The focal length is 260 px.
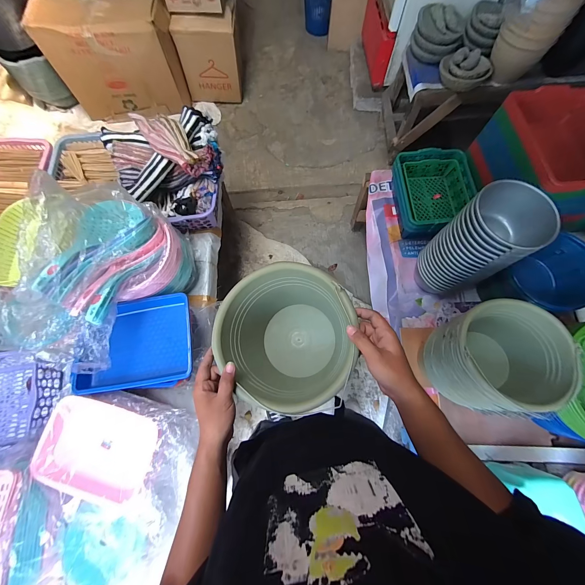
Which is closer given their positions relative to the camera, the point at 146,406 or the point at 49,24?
the point at 146,406

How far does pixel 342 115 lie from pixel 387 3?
547mm

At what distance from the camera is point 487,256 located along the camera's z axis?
700 mm

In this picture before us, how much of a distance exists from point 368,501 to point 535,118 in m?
1.37

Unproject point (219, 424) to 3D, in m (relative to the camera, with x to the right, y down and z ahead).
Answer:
(-0.111, 0.202, 0.402)

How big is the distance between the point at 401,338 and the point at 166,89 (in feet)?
6.31

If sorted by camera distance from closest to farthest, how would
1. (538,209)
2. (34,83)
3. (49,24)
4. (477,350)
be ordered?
1. (538,209)
2. (477,350)
3. (49,24)
4. (34,83)

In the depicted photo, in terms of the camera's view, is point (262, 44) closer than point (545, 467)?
No

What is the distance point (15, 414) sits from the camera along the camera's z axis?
893mm

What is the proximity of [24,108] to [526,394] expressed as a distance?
2911 millimetres

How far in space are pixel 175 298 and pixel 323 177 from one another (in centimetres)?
129.8

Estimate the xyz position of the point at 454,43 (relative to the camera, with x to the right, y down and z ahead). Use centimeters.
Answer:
(79.1, -121.6, 129.0)

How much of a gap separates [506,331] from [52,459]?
1.26 metres

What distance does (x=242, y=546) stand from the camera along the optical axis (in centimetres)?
26.7

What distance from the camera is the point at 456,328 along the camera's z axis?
2.125ft

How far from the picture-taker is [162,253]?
807 millimetres

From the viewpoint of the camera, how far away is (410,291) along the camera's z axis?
1029 mm

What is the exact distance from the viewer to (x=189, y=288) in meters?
1.01

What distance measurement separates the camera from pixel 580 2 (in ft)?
3.33

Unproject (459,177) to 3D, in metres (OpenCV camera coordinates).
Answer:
(0.659, -0.453, 1.041)

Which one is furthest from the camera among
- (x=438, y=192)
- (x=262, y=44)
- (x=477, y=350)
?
(x=262, y=44)

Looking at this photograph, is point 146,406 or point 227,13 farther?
point 227,13

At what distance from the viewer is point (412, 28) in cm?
132.5
